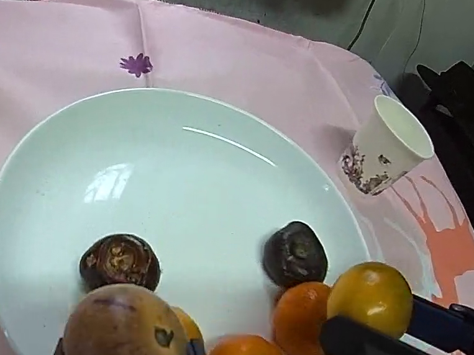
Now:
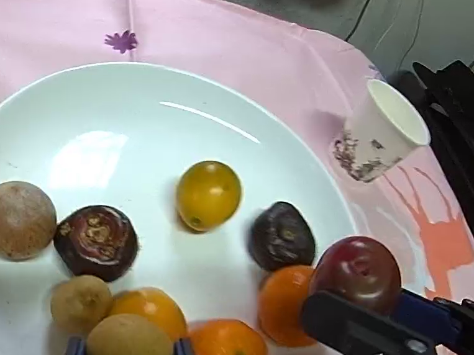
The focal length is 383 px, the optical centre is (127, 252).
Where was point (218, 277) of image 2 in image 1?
[236, 294]
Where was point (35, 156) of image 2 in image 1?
[62, 183]
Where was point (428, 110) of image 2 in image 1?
[433, 112]
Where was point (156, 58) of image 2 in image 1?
[170, 81]
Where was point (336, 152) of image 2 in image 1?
[345, 167]
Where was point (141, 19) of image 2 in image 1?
[154, 41]
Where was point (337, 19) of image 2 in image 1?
[340, 26]
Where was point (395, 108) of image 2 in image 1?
[401, 124]
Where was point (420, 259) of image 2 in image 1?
[427, 268]
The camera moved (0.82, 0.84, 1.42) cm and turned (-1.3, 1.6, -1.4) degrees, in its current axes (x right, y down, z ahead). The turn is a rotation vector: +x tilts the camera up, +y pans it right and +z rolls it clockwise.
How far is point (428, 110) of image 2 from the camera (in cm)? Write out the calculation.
Match in image 1: (433, 112)
Lens distortion: too large to triangulate
Depth ≈ 87.4 cm
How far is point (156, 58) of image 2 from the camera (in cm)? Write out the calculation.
Match in image 1: (170, 81)
Lens distortion: too large to triangulate
Depth ≈ 29.6 cm
